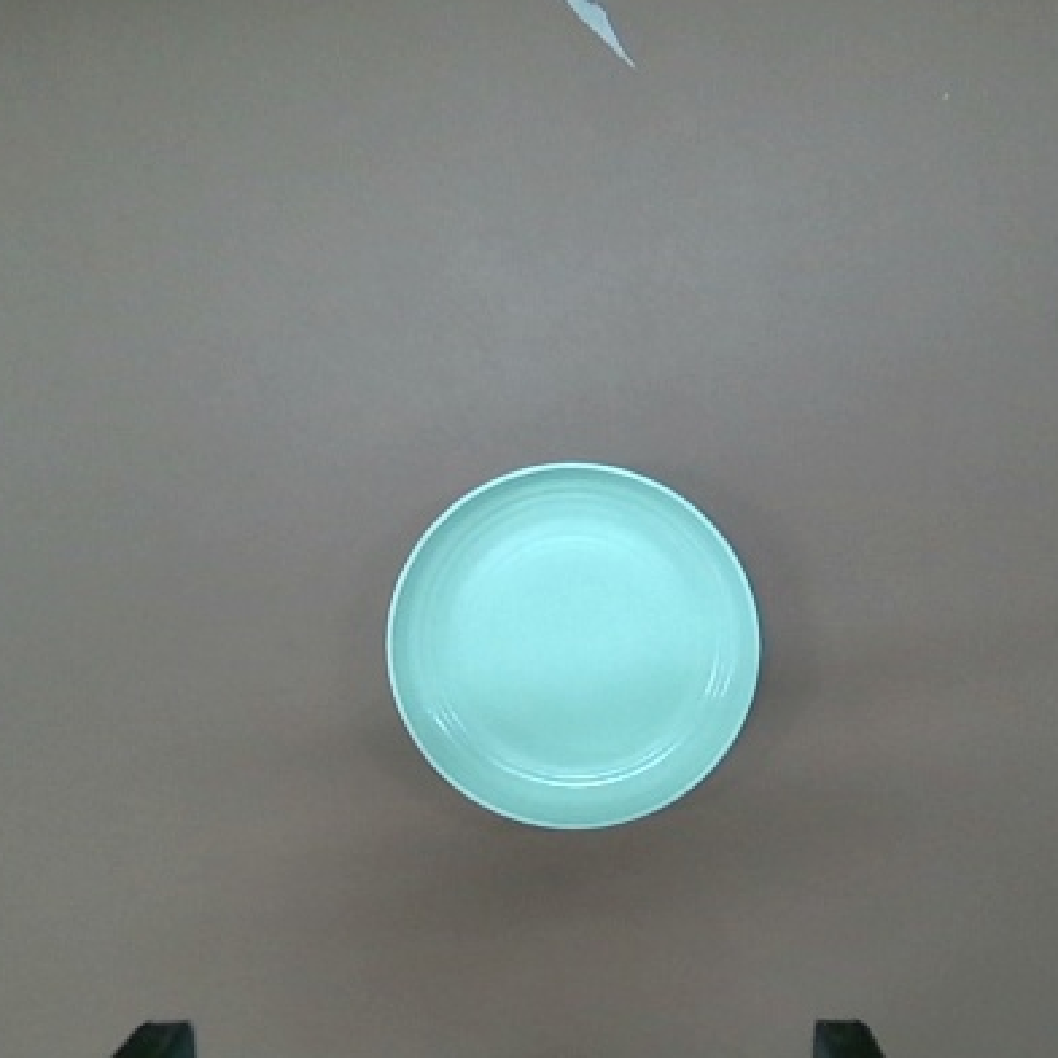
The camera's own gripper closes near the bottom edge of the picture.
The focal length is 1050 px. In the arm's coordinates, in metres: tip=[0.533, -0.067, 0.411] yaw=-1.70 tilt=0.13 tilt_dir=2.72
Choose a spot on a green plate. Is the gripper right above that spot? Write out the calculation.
Green plate: pixel (574, 644)
Going straight down, the gripper lands at: (582, 607)
Error right in the image ~ -0.004 m
Error up in the image ~ -0.020 m
Image right, in the arm's axes = (cos(yaw), sin(yaw)) = (cos(-1.70), sin(-1.70)) = (-0.129, -0.992)
Image up, in the arm's axes = (-sin(yaw), cos(yaw)) = (0.992, -0.129)
Move = error right * image right + error up * image up = -0.004 * (-0.129, -0.992) + (-0.020) * (0.992, -0.129) = (-0.019, 0.007) m
New position = tip + move = (0.533, -0.067) + (-0.019, 0.007) = (0.514, -0.060) m
Distance to move = sqrt((-0.019)**2 + 0.007**2) = 0.02025 m
Lined up (within 0.02 m)? 0.02025 >= 0.02, so no
